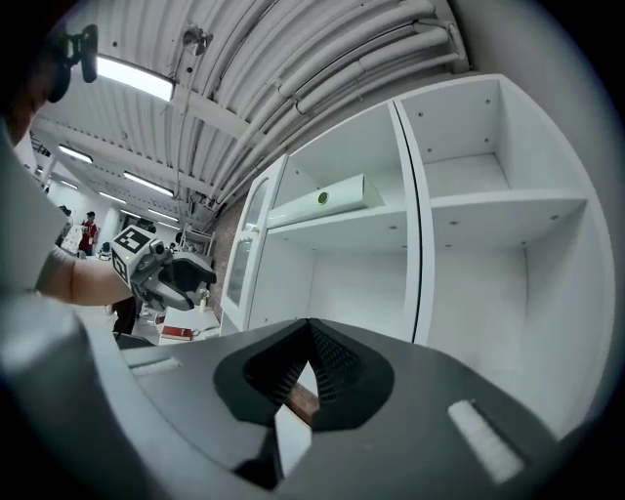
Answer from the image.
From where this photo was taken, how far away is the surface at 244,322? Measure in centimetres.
The depth is 38.5cm.
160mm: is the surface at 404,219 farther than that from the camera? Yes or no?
Yes
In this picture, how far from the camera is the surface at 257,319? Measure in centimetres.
Roughly 41.3cm from the viewpoint.
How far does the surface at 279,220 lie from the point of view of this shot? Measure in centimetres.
It's 39.7cm away.
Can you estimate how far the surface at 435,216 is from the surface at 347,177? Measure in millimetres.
My estimate is 464mm.
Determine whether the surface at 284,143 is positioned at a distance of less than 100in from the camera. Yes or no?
Yes
